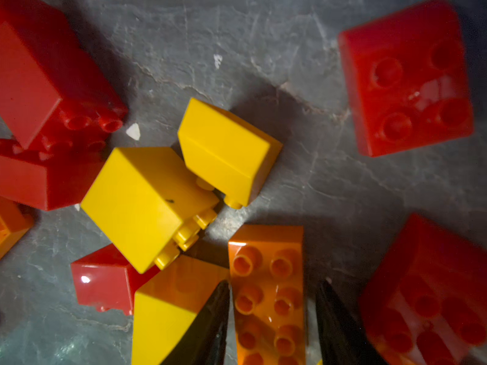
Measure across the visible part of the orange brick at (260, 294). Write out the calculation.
True size: about 3.0 cm
Edge pixels: (233, 295), (303, 294)
Size in the image = sqrt((303 - 233)^2 + (295 - 294)^2) = 70 px
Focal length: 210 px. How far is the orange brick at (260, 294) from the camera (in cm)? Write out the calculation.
Distance from the camera = focal length * true size / size in the image = 210 * 3.0 / 70 = 9.0 cm
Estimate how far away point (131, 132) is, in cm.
11.4
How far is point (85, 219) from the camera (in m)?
0.129
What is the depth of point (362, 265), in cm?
9.7
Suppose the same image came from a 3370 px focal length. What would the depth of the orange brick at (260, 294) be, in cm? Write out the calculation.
Distance from the camera = focal length * true size / size in the image = 3370 * 3.0 / 70 = 144.4 cm
